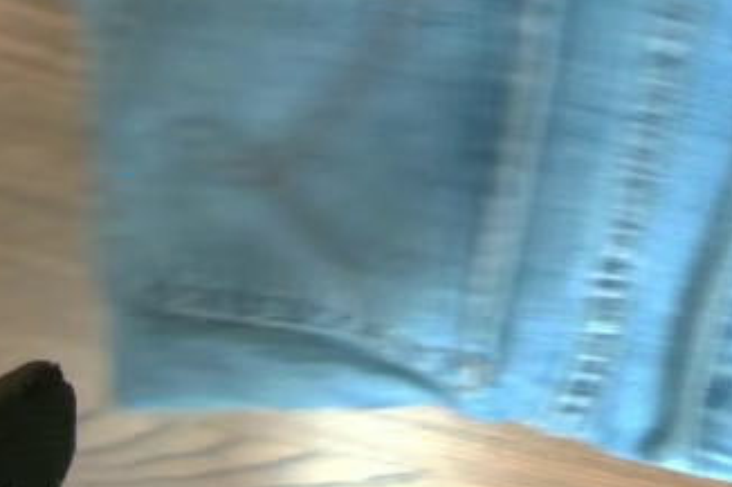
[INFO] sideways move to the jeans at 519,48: right: 0.035 metres
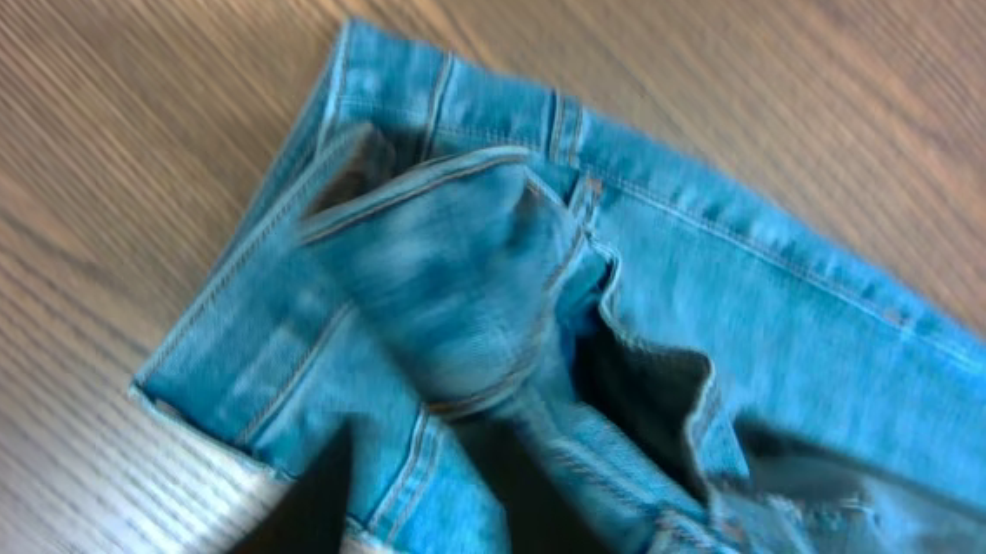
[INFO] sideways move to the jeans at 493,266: right: 0.022 metres
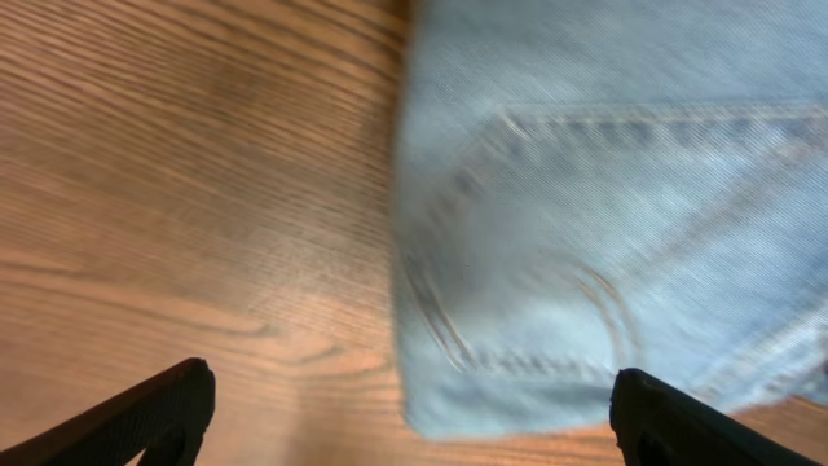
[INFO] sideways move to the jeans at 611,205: right: 0.092 metres
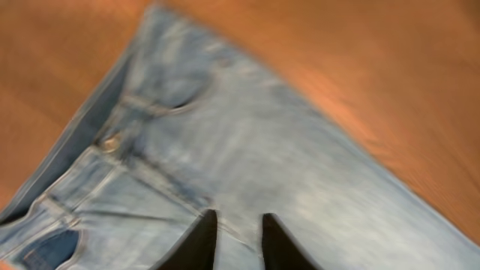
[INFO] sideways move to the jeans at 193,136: left: 0.064 metres
